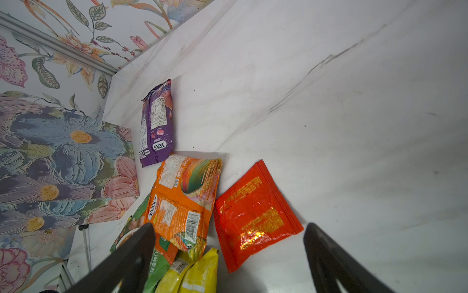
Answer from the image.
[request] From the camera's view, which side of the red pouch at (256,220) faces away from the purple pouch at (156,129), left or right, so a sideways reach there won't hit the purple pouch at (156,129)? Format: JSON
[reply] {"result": "right"}
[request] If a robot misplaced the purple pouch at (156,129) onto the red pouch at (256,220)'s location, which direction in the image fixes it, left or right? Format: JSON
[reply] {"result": "left"}
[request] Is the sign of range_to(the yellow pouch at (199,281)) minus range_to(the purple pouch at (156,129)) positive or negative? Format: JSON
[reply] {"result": "negative"}
